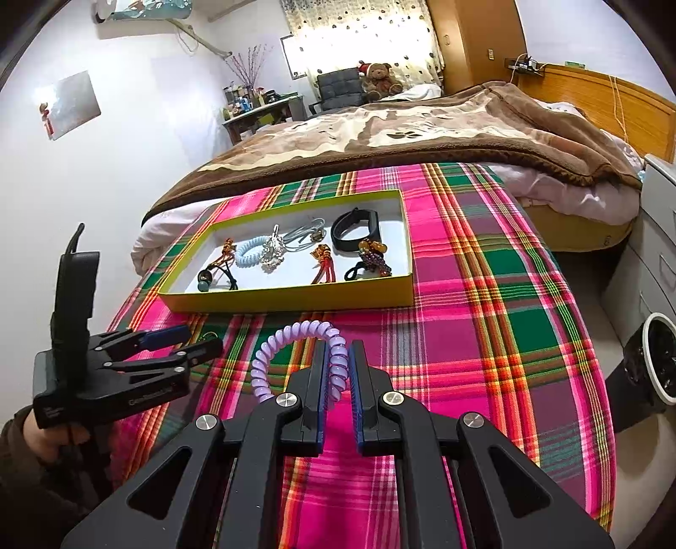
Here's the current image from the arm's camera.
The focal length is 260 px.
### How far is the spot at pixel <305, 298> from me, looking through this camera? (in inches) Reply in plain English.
In this image, the depth of the spot at pixel <305, 298> is roughly 8.3 in.

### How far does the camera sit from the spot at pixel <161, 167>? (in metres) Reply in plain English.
The camera is separated from the spot at pixel <161, 167> by 1.395 m.

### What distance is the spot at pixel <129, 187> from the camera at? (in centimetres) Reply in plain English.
In camera coordinates, the spot at pixel <129, 187> has a depth of 114.5 cm.

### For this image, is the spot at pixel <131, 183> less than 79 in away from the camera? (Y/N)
Y

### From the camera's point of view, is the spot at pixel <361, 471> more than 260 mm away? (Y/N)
N

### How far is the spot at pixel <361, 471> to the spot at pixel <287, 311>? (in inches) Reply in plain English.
The real-world distance between the spot at pixel <361, 471> and the spot at pixel <287, 311> is approximately 5.9 in.

